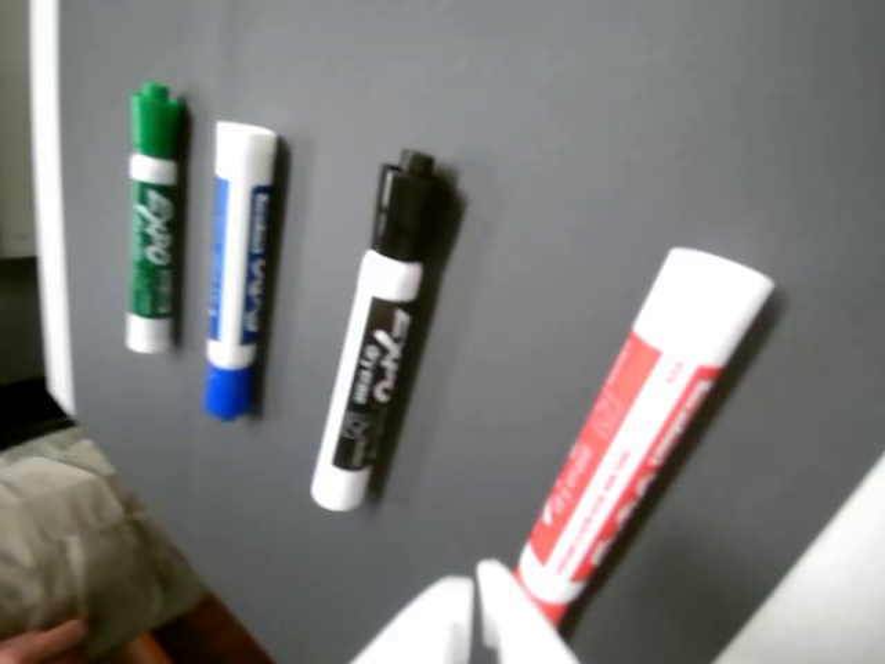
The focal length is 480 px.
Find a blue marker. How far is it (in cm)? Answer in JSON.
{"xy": [244, 145], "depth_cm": 15.6}
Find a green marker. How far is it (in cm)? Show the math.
Position in the image: (152, 162)
Opposite edges: (150, 352), (156, 85)
Apparent span = √((156 - 150)² + (352 - 85)²) = 267 px
Physical span ≈ 11.6 cm
Depth = focal length × physical span / apparent span = 480 × 11.6 / 267 = 20.9 cm
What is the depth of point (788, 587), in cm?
10.0
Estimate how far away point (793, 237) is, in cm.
8.8
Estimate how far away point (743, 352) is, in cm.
9.6
